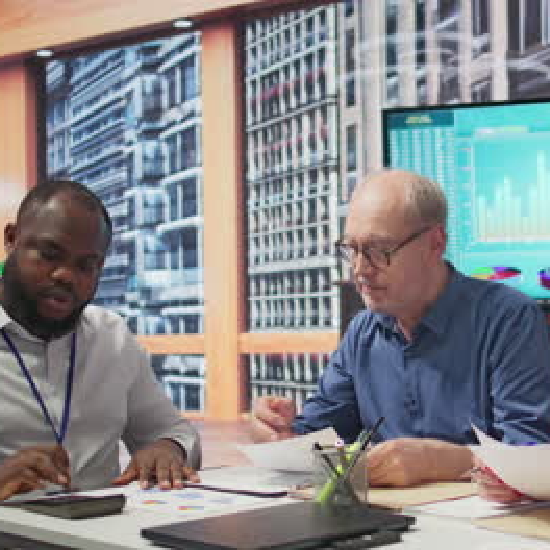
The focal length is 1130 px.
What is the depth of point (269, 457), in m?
2.088
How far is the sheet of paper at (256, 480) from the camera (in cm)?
211.7
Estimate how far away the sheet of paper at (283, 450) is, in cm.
207.8
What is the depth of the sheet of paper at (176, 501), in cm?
187.7
